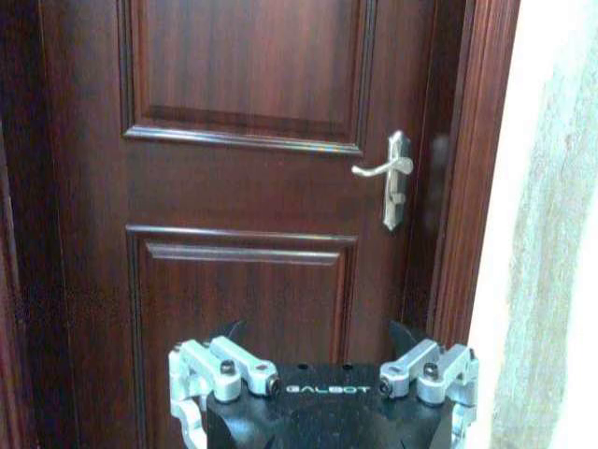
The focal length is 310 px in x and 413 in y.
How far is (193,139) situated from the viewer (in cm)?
58.3

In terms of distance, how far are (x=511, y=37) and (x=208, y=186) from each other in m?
0.561

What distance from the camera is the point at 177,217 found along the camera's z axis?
606mm

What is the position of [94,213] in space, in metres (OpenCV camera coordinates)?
(-0.403, -0.021, 0.587)

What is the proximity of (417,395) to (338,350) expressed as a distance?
1.918 ft

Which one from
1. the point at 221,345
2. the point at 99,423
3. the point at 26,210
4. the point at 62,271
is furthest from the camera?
the point at 99,423

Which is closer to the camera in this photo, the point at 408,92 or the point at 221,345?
the point at 221,345

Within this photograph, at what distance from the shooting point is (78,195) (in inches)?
22.72

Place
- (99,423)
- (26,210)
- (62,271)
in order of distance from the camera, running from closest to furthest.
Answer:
(26,210) → (62,271) → (99,423)

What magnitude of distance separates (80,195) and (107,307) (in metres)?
0.176

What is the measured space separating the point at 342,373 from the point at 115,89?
0.592m

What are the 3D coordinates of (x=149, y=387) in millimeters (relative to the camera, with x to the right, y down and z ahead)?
(-337, 262, 667)

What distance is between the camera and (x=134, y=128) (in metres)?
0.568

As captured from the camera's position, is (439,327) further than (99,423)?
No

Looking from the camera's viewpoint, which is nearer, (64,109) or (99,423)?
(64,109)

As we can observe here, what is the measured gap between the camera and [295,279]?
2.154ft

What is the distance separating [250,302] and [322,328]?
166 millimetres

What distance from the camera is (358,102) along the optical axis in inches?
23.84

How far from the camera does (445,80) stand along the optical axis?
0.557m

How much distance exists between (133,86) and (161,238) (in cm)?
21.9

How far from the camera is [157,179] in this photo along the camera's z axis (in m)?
0.588

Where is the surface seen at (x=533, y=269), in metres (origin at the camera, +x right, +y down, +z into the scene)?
(0.456, 0.062, 0.602)

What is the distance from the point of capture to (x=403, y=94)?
2.010 ft
